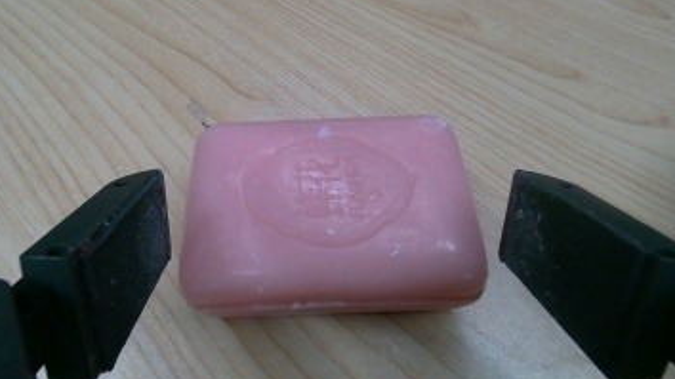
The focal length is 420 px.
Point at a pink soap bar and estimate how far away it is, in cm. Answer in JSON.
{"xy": [332, 229], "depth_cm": 10.2}
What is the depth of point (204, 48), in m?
0.175
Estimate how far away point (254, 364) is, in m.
0.113
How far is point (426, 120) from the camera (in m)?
0.115
